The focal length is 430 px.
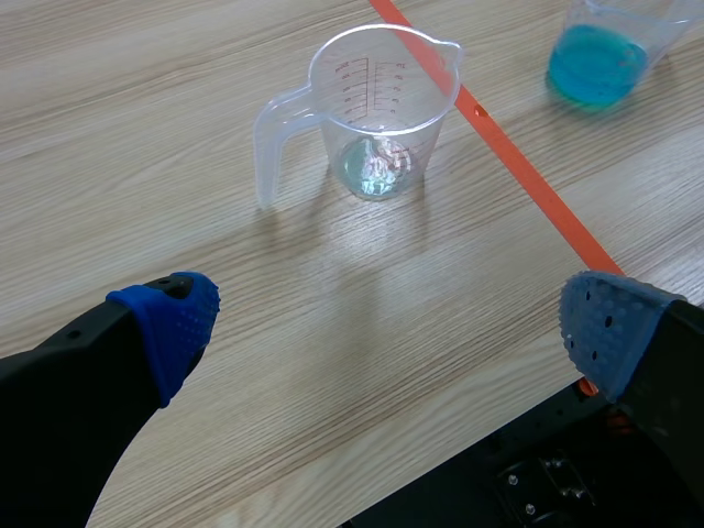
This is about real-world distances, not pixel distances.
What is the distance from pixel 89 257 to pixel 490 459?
0.30 m

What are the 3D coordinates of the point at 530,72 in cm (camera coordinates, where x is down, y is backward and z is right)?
(-18.3, -39.1, 16.0)

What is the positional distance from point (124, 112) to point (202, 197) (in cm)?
11.6

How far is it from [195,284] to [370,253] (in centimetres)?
21.7

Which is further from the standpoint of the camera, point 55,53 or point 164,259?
point 55,53

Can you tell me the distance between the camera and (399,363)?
0.28 meters

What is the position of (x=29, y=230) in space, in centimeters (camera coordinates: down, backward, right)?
(-3.1, -31.2, -23.8)

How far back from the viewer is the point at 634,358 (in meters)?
0.09

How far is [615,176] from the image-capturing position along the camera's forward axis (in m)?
0.34

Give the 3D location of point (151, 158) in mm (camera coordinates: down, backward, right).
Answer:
(-90, -342, -162)

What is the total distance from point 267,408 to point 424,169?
207 mm

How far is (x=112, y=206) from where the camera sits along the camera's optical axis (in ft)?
1.06

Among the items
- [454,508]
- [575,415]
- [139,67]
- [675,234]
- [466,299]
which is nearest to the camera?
[454,508]

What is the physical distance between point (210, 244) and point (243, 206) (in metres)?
0.04

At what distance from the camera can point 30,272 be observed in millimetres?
299

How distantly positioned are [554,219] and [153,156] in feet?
1.04

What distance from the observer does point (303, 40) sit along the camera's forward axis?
403mm

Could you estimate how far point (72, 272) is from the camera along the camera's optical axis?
300mm

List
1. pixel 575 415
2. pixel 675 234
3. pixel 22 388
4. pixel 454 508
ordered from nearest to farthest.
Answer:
pixel 22 388
pixel 454 508
pixel 575 415
pixel 675 234

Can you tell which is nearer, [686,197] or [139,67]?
[686,197]

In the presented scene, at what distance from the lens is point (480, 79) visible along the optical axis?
0.39m

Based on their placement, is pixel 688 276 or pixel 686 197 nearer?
pixel 688 276

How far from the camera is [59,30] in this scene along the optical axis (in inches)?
15.82
